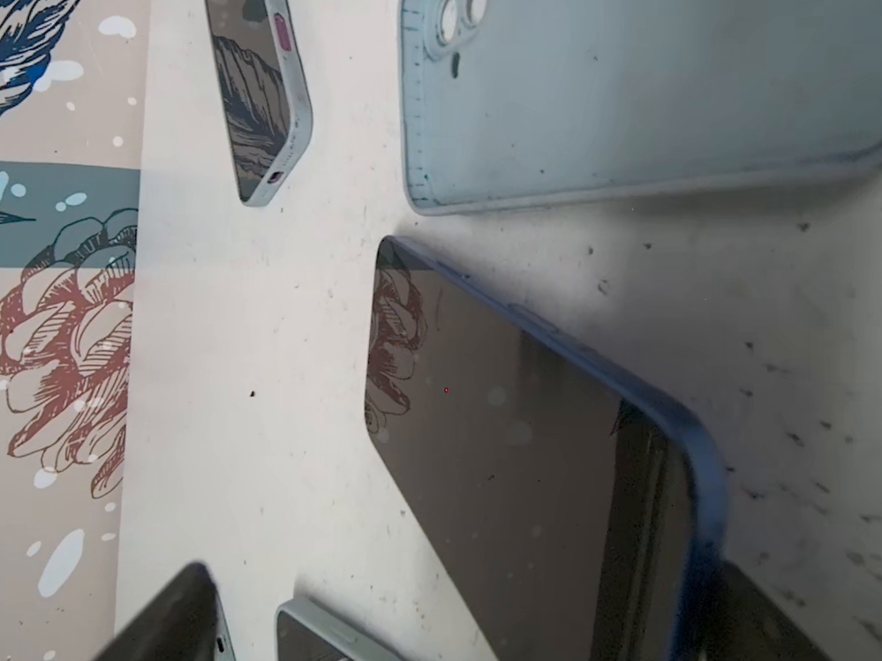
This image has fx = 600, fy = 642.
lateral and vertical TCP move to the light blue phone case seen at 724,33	2.2 inches right and 2.8 inches up
